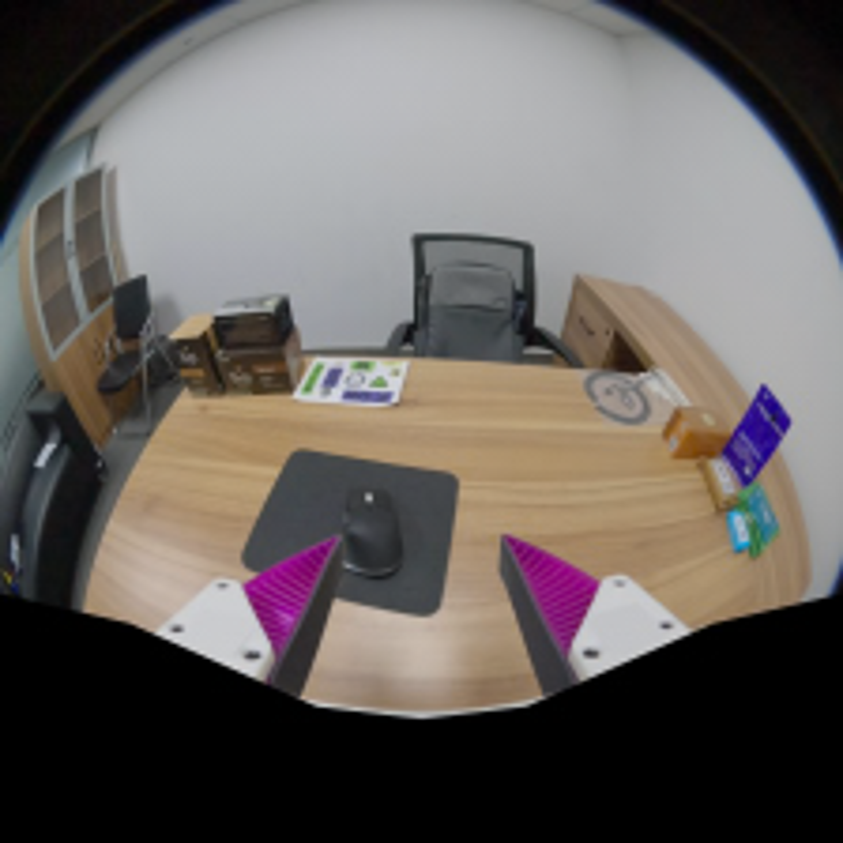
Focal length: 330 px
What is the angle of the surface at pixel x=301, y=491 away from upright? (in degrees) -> 88
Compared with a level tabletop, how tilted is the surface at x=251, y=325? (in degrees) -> 89
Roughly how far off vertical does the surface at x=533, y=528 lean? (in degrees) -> 90
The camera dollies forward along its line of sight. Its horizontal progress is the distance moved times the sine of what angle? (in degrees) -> 45
